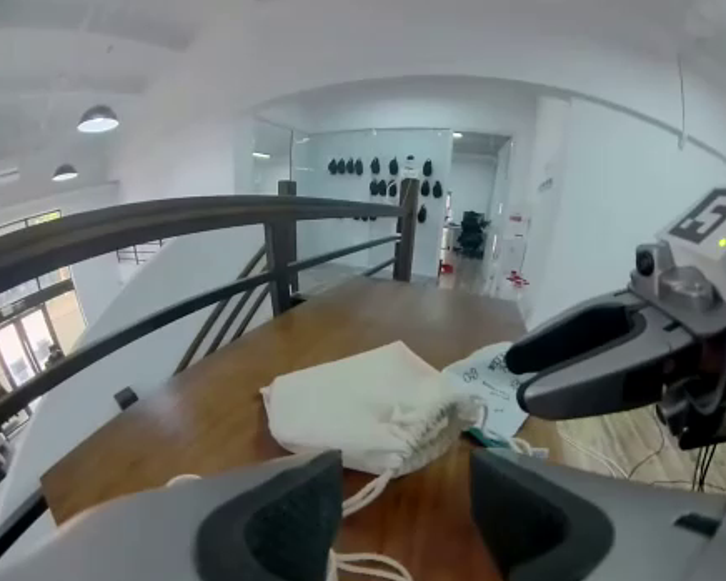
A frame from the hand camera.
1. Compared with the surface at (440, 293), is the surface at (413, 390) closer to the camera? Answer yes or no.
Yes.
2. How far off is the bag at pixel (355, 407) from whoever took this picture?
Depth: 0.275 m.
3. Relative to the camera, is the surface at (437, 490) farther off than the surface at (345, 212)? Answer yes or no.
No.
4. What depth would a depth sensor at the camera report for the surface at (367, 491)?
Somewhere near 0.192 m.
5. Can you tell how far the surface at (232, 333) is from the camera?
About 2.334 m.
